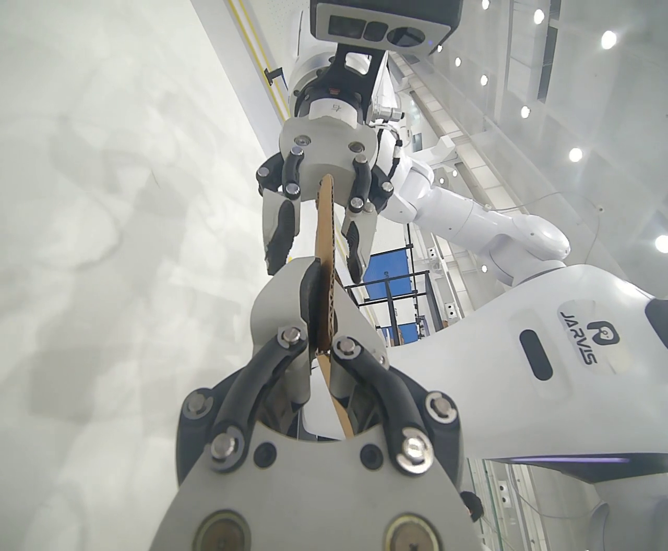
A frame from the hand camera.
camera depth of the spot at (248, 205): 1.5 feet
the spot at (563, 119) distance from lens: 10.4 feet
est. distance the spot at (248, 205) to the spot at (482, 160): 19.8 feet
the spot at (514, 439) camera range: 1.0 feet
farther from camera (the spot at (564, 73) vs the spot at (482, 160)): the spot at (482, 160)
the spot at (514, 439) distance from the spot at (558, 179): 16.5 feet
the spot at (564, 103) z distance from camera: 10.1 feet
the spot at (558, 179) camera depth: 11.7 feet
